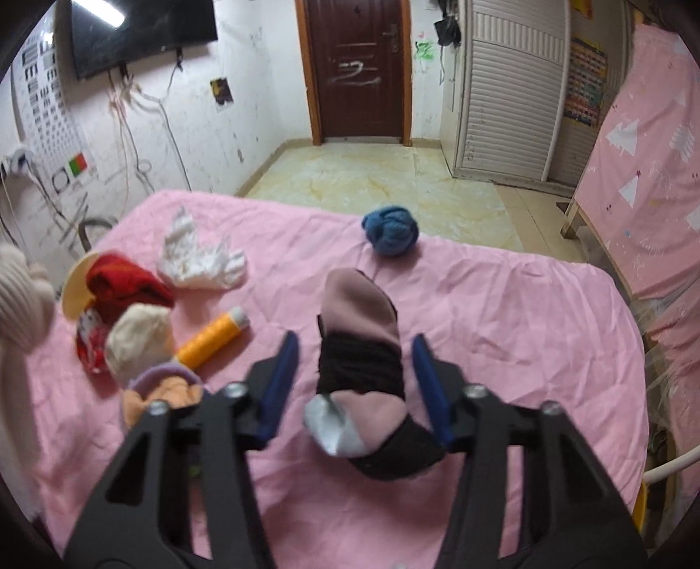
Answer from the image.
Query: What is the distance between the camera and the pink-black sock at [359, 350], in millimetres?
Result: It's about 101 millimetres away.
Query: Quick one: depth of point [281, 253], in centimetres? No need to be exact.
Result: The depth is 19 centimetres.
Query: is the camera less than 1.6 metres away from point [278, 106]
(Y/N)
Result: N
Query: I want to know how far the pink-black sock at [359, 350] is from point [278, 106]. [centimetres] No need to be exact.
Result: Around 260 centimetres.
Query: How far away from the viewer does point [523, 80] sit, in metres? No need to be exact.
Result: Close to 1.11 metres.
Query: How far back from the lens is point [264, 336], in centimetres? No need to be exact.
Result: 15 centimetres from the camera.
